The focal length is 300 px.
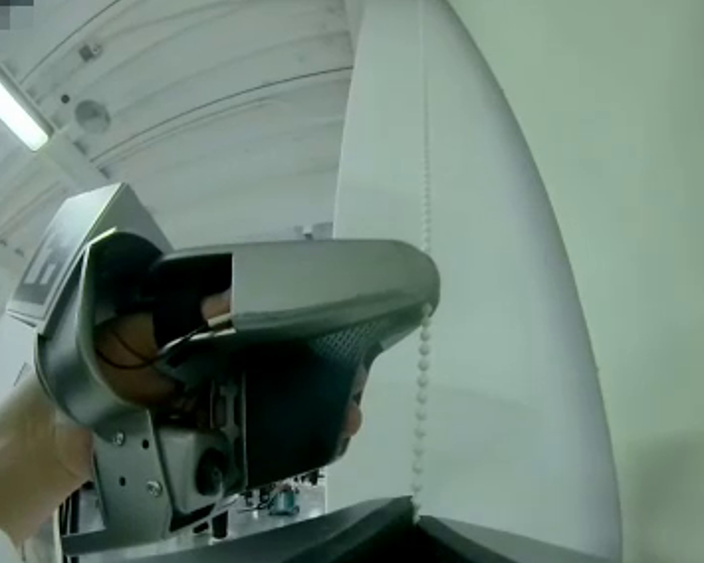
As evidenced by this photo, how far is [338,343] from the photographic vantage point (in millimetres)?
103

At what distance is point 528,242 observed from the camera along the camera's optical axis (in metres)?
0.247

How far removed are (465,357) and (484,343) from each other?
20mm

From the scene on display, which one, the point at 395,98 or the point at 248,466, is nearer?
the point at 248,466

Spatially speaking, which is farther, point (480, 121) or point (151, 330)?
point (480, 121)

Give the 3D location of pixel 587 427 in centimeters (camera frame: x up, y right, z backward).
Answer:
(-9.9, 17.2, -15.8)

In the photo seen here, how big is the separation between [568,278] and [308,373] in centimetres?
23.6

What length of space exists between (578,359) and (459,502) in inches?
5.70

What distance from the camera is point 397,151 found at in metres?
0.345

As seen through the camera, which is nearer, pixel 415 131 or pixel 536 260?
pixel 536 260

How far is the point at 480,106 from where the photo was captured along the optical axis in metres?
0.369

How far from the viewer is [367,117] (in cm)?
39.4

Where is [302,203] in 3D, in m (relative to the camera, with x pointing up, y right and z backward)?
(0.453, -0.287, -1.798)

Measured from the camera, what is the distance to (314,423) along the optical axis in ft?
0.345

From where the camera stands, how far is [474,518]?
0.148 metres

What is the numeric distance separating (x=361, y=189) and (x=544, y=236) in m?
0.187

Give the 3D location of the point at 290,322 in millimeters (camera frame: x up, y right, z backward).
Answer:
(-10, -16, -79)

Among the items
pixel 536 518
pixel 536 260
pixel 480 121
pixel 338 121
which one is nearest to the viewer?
pixel 536 518

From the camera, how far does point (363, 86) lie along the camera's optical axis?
1.456ft

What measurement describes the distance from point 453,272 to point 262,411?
19.5 centimetres

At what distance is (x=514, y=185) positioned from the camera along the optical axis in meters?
0.285

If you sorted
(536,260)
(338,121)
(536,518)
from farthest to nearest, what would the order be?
(338,121) > (536,260) > (536,518)

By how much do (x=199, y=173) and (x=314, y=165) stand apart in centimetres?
68.2
